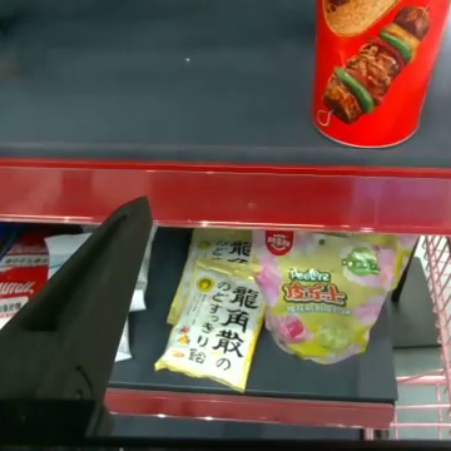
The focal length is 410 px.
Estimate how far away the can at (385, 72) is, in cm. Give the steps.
Real size ≈ 5.8 cm
Edge pixels: (316, 71), (432, 74)
Size in the image = √((432 - 316)² + (74 - 71)²) = 116 px
Distance = focal length × real size / size in the image = 410 × 5.8 / 116 = 20.5 cm
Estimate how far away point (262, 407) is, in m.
0.559
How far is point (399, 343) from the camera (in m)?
1.084
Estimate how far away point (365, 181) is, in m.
0.231
